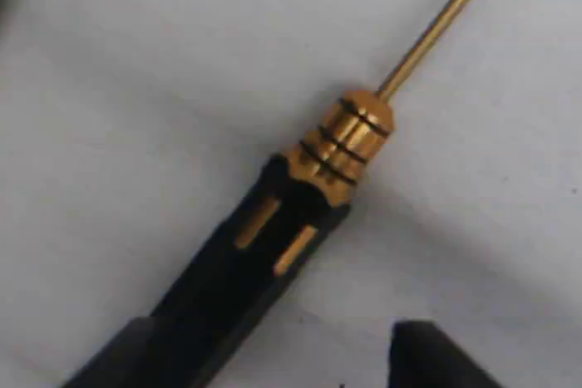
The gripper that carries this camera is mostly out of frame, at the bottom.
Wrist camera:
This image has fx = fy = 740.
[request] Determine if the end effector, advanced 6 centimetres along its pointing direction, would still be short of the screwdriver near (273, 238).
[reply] no
